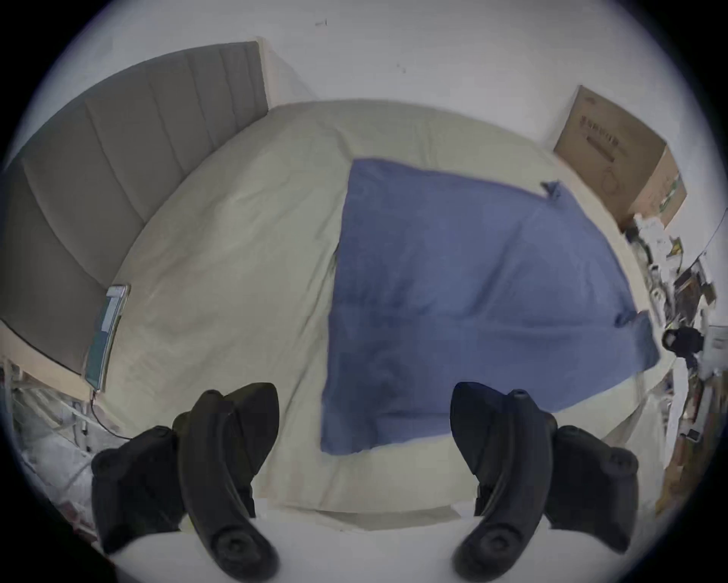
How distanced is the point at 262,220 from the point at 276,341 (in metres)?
0.175

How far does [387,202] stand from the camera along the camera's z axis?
11.37 inches

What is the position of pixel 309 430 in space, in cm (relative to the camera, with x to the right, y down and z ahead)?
(-4.3, 10.9, 14.6)

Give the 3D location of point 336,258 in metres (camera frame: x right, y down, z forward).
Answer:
(-0.031, -0.038, 0.235)

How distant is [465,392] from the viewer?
0.086 metres

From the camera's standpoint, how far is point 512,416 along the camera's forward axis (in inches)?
2.21

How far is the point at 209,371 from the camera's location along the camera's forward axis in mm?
158

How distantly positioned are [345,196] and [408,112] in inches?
27.46

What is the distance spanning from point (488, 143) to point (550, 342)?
710mm

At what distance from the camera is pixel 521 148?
2.059 ft

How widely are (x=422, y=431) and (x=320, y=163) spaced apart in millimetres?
431

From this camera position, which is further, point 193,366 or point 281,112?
point 281,112

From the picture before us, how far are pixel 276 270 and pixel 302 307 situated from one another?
56 mm

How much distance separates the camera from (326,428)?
14.8 centimetres

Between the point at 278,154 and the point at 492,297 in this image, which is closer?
the point at 492,297

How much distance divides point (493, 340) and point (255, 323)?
0.238 meters

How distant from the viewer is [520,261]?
0.822 ft

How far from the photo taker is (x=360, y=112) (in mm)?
599

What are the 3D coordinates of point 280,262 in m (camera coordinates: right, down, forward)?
(-0.093, -0.034, 0.228)

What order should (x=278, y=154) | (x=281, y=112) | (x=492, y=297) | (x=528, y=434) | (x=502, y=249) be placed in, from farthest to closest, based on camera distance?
(x=281, y=112)
(x=278, y=154)
(x=502, y=249)
(x=492, y=297)
(x=528, y=434)

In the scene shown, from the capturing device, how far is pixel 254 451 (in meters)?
0.065

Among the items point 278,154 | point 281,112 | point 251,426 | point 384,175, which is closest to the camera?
point 251,426

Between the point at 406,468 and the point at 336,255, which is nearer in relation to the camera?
the point at 406,468
